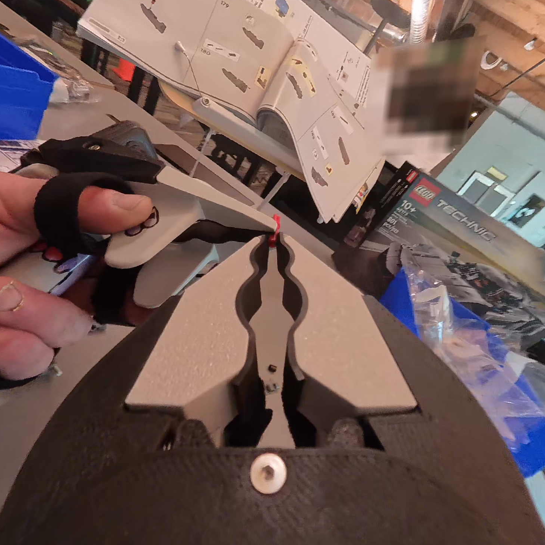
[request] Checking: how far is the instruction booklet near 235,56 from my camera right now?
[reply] 0.447 metres
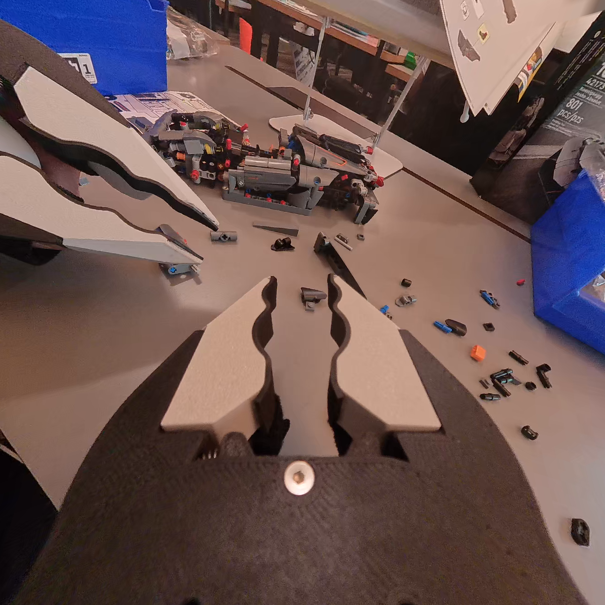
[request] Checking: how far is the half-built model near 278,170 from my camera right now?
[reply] 0.266 metres
